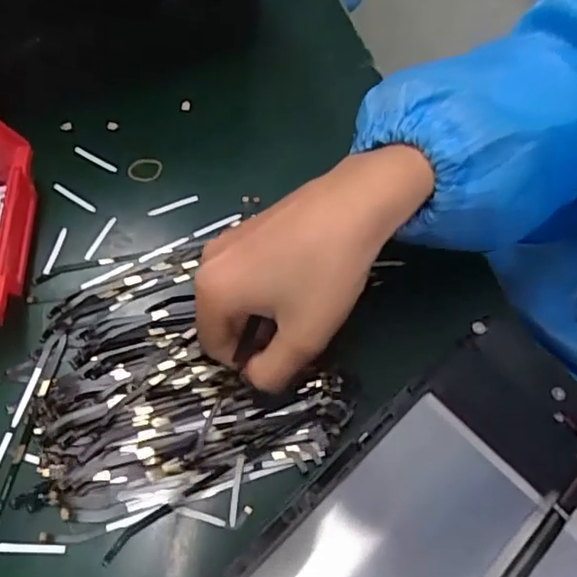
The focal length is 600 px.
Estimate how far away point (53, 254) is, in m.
0.349
